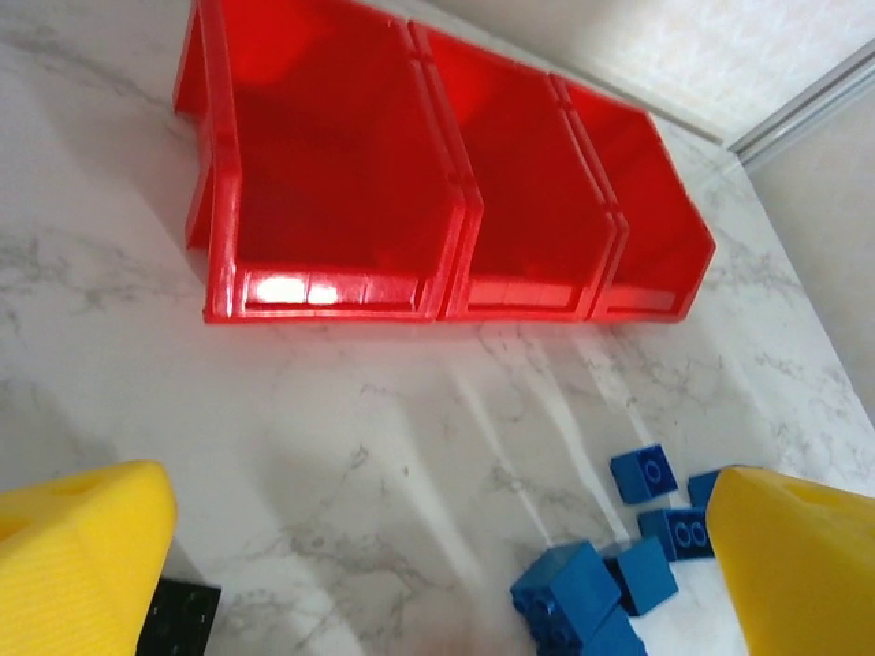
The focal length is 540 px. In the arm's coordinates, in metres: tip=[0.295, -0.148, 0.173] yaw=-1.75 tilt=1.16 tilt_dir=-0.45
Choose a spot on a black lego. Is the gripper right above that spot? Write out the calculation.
Black lego: at (181, 618)
Going straight down, the gripper lands at: (228, 581)
Gap right in the image ≈ -0.018 m
Gap up in the image ≈ -0.014 m
Image right, in the arm's axes = (cos(yaw), sin(yaw)) = (cos(-1.75), sin(-1.75)) = (-0.178, -0.984)
Image up, in the arm's axes = (-sin(yaw), cos(yaw)) = (0.984, -0.178)
Move = gap right × image right + gap up × image up = -0.018 × (-0.178, -0.984) + (-0.014) × (0.984, -0.178) = (-0.011, 0.020) m
New position = tip + move = (0.295, -0.148) + (-0.011, 0.020) = (0.284, -0.128) m
Distance to move = √((-0.011)² + 0.020²) = 0.023 m
Lined up (within 0.02 m)? 0.023 ≥ 0.02, so no
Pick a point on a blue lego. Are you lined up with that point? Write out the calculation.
Blue lego: at (700, 488)
Going straight down, the gripper lands at: (228, 581)
Gap right in the image ≈ 0.308 m
Gap up in the image ≈ 0.081 m
Image right, in the arm's axes = (cos(yaw), sin(yaw)) = (cos(-1.75), sin(-1.75)) = (-0.178, -0.984)
Image up, in the arm's axes = (-sin(yaw), cos(yaw)) = (0.984, -0.178)
Move = gap right × image right + gap up × image up = 0.308 × (-0.178, -0.984) + 0.081 × (0.984, -0.178) = (0.025, -0.317) m
New position = tip + move = (0.295, -0.148) + (0.025, -0.317) = (0.320, -0.465) m
Distance to move = √(0.025² + (-0.317)²) = 0.318 m
Lined up (within 0.02 m)? 0.318 ≥ 0.02, so no
